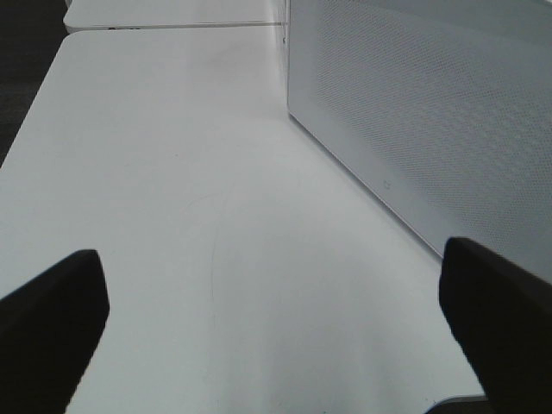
Between the table at column 173, row 172 and the dotted grey panel at column 431, row 103, the object deeper in the scene is the table.
Pixel column 435, row 86 is at a depth of 31 cm.
The camera sees pixel column 261, row 214 at a depth of 44 cm.
The Euclidean distance from the table at column 173, row 172 to the dotted grey panel at column 431, row 103 measures 28 cm.
The z-distance from the camera to pixel column 160, row 74 is 60 cm.
The distance separating pixel column 261, row 214 and pixel column 489, row 337 is roughly 34 cm.
Pixel column 250, row 329 has a depth from the camera of 36 cm.
